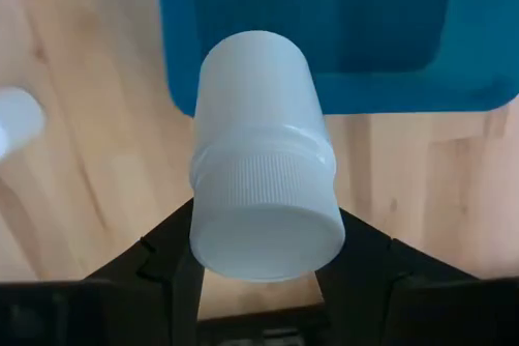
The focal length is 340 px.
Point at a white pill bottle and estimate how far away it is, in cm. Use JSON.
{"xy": [258, 128], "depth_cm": 8.1}
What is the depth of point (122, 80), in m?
0.239
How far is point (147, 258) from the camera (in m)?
0.066
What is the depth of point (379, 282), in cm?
6.3
